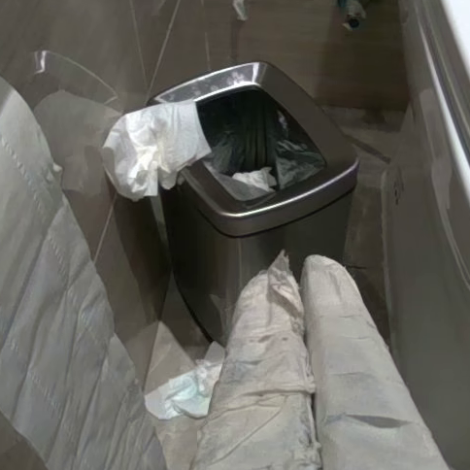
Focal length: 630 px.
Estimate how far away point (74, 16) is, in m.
0.526
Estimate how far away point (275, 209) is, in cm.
65.3
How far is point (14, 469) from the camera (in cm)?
49.7
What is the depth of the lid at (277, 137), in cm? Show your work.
True size ≈ 18.0 cm
Opposite edges: (185, 169), (330, 120)
Size in the image = √((330 − 185)² + (169 − 120)²) = 153 px
Depth = focal length × true size ÷ size in the image = 630 × 18.0 ÷ 153 = 74.1 cm
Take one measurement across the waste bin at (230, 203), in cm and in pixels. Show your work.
True size ≈ 22.6 cm
Opposite edges: (163, 214), (355, 183)
Size in the image = √((355 − 163)² + (214 − 183)²) = 194 px
